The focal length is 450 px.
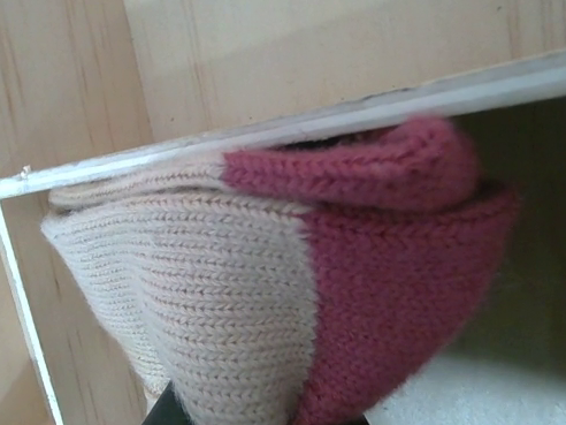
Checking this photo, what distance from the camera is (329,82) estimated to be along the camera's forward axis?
0.318ft

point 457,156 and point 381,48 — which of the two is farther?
point 381,48

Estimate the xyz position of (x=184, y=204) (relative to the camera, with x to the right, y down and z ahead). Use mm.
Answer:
(-14, -1, 62)

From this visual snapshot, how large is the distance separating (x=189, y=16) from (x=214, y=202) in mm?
71

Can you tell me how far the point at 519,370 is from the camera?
0.093m

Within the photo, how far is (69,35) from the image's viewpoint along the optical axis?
10.6 cm

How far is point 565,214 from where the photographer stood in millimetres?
82

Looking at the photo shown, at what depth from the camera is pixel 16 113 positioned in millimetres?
95

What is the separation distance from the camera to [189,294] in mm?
65

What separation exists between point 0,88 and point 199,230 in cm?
6.5

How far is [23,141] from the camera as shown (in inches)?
3.76

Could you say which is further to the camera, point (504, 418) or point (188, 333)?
point (504, 418)

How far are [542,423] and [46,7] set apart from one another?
13.9cm

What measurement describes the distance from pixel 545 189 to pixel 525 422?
0.047 metres

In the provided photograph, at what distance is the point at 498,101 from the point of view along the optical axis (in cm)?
4.9

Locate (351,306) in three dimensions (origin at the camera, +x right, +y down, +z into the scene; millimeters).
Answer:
(9, 13, 61)

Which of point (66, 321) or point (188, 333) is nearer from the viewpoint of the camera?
point (188, 333)

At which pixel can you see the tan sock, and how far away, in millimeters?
(193, 286), 64 millimeters
